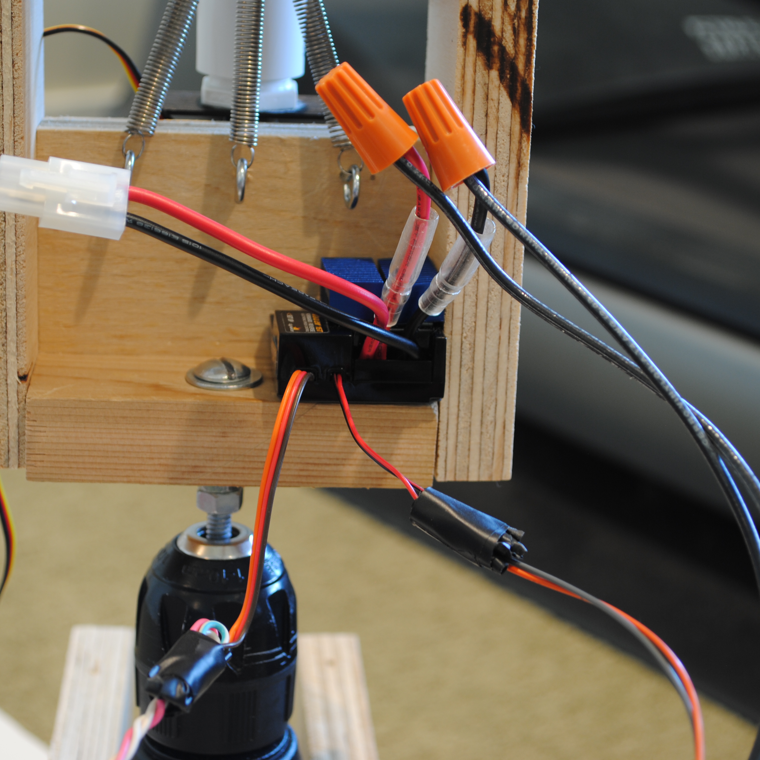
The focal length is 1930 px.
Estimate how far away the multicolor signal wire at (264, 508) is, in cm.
44.4
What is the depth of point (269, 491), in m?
0.437
